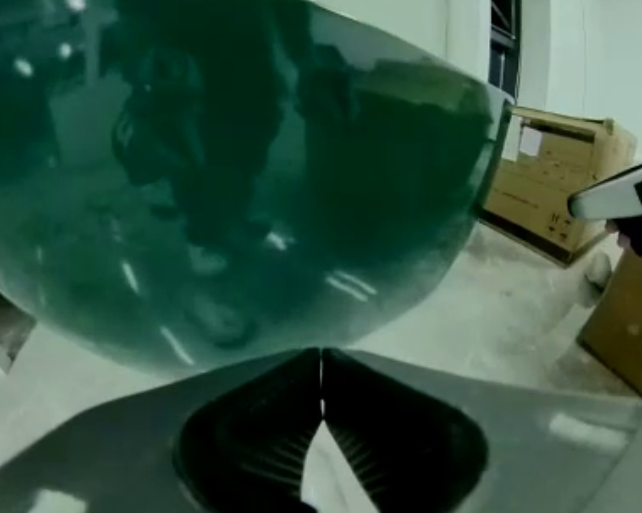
Hey, which is nearer the camera, the point at column 554, row 253 or the point at column 490, row 375? the point at column 490, row 375
Looking at this photo, what's the depth of the point at column 492, row 198 (millimeters)? A rough figure will do. 984 mm
What's the camera depth reading for the point at column 517, row 115 (millimeters)? A rough figure will do. 740 mm
Looking at this photo, what's the depth of the point at column 117, row 383 (millimeters)? A rough figure will do. 425 mm
